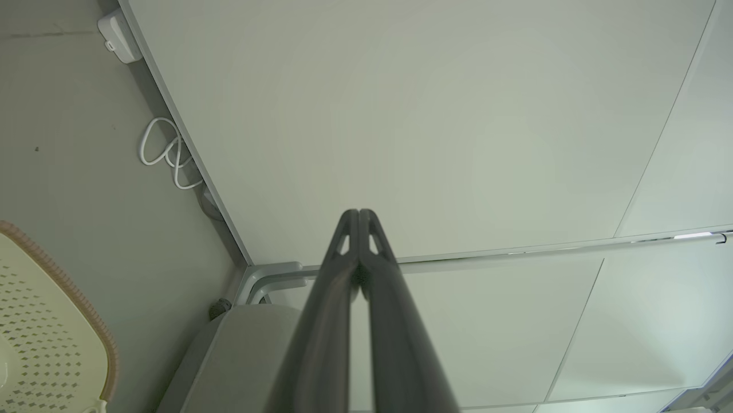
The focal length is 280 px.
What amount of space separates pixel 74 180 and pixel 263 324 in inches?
18.38

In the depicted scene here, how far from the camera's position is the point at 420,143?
0.695 m

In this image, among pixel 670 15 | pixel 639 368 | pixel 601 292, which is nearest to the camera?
pixel 670 15

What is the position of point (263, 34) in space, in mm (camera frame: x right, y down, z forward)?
(-212, -337, 566)

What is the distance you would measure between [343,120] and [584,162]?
2.077 ft

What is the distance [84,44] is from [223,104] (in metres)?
0.269

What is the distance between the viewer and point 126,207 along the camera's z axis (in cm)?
57.6

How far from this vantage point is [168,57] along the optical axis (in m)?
0.585

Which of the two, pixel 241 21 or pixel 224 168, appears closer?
pixel 241 21

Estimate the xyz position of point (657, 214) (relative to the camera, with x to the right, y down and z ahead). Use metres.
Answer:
(0.868, 0.047, 0.794)

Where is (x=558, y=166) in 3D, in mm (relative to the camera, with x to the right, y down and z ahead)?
(504, -83, 723)

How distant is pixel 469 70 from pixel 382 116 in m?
0.212

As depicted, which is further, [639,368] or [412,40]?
[639,368]

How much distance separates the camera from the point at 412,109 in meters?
0.651

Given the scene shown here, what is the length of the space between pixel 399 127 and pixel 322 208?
318 millimetres

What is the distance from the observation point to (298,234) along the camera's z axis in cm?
86.2

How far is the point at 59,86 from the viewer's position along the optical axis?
459 millimetres

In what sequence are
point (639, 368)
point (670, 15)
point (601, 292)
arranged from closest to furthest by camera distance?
point (670, 15), point (601, 292), point (639, 368)

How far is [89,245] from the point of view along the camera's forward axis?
48.8 centimetres

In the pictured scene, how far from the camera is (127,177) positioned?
584 mm

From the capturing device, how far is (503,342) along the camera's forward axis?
114.2 cm

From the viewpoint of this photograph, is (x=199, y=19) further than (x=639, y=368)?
No

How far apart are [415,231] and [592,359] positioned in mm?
1125
